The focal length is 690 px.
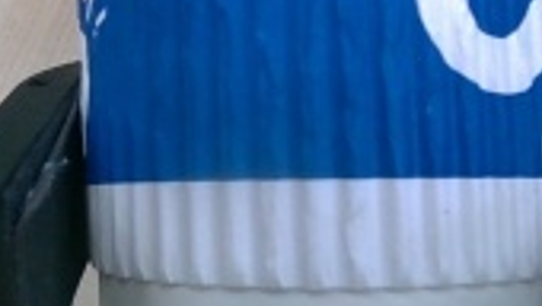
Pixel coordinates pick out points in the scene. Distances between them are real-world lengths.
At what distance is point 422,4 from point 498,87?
0.45 inches

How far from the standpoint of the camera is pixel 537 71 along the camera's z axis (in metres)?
0.068

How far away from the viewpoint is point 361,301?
0.213 feet

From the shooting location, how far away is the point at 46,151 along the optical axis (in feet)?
0.249

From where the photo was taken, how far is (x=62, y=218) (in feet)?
0.261

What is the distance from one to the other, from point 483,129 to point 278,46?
0.068 ft

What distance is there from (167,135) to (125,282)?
1.7 centimetres

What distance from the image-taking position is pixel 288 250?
0.064 metres

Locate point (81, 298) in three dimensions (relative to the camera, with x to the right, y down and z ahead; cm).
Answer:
(-4.8, 3.6, 17.7)

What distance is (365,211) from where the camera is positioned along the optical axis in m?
0.064

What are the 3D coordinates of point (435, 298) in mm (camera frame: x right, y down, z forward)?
(15, 13, 66)

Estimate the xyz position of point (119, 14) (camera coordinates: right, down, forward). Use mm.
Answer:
(-15, -14, 68)

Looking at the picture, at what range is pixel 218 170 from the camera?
2.58 inches

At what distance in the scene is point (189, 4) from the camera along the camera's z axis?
0.209ft

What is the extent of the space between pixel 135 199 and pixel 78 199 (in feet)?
0.054

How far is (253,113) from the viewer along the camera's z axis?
0.064 meters

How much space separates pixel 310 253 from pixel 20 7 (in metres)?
0.173
